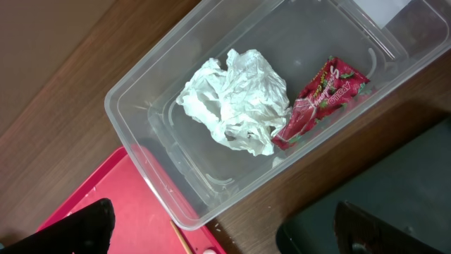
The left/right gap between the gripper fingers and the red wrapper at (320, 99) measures 12.2 cm right.
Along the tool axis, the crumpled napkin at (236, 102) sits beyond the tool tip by 20.6 cm.
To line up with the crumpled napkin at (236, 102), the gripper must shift right.
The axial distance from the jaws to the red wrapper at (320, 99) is 20.5 cm.
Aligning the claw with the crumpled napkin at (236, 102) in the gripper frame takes 1.5 cm right and 2.2 cm down.
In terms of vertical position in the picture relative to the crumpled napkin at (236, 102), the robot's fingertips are further down.
